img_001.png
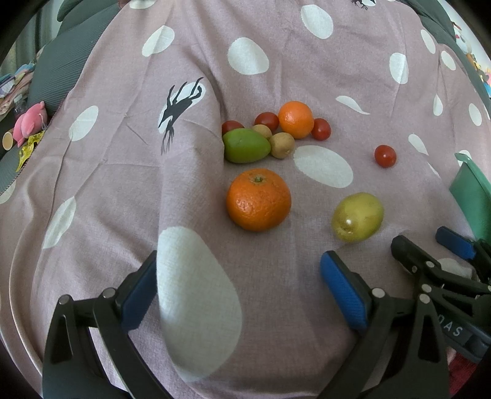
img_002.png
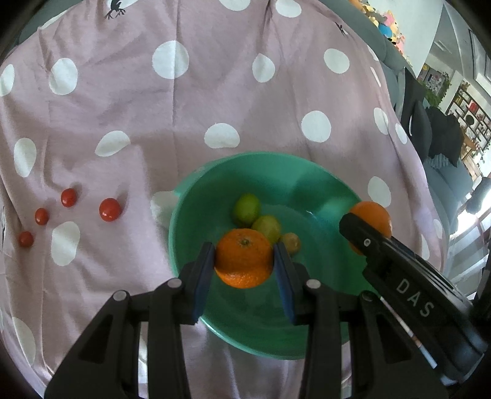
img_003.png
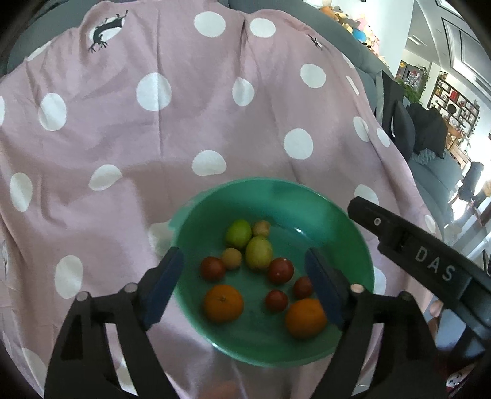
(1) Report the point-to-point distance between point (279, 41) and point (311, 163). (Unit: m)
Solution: 0.308 m
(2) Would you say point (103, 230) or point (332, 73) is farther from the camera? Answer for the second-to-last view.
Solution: Point (332, 73)
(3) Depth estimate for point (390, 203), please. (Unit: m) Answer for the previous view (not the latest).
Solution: 0.312 m
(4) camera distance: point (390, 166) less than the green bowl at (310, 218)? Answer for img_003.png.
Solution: No
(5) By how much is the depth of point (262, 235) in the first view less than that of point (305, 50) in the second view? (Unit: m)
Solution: 0.182 m
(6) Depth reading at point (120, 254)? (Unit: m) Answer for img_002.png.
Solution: 0.180 m
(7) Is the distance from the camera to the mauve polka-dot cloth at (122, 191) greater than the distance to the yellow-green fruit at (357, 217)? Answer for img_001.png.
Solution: Yes
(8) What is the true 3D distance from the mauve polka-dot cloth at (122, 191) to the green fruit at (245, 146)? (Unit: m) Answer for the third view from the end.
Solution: 0.118 m
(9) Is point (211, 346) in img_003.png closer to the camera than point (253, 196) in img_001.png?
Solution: No
